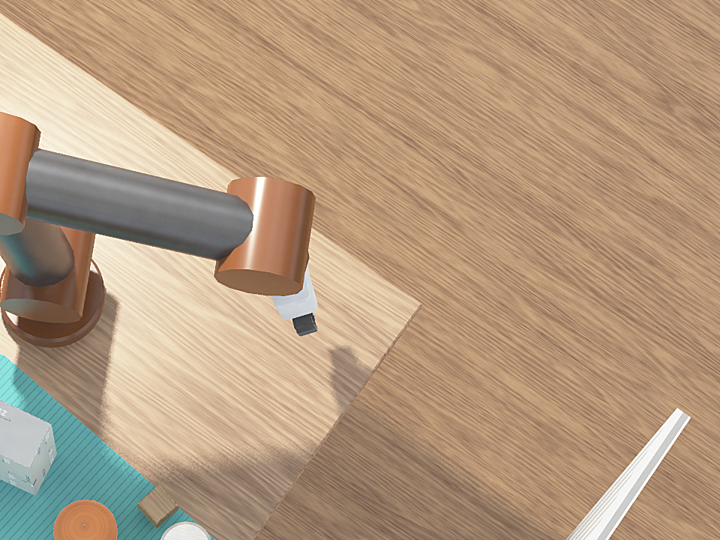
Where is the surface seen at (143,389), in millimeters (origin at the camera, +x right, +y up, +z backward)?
(-281, -155, -3404)

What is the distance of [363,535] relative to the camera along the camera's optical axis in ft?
13.475

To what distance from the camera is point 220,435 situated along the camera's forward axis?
3395 millimetres

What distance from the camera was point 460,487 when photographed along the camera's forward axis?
4140mm

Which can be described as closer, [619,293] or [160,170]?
[160,170]

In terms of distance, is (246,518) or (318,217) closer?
(246,518)

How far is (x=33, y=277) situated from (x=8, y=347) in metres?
0.238

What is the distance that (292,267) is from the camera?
3.040 m

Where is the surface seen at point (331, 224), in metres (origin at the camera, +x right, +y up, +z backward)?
(-0.047, 0.073, -4.242)

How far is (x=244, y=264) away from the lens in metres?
3.023

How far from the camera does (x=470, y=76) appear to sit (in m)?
4.330

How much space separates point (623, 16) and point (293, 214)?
4.823ft

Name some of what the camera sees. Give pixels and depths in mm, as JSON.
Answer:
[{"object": "cube", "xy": [157, 506], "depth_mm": 3326}]

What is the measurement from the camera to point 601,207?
4.284m

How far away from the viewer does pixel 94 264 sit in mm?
3411

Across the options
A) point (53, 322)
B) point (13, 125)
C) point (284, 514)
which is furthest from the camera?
point (284, 514)

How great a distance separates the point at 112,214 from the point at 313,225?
4.231 ft

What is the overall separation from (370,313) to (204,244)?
481 millimetres
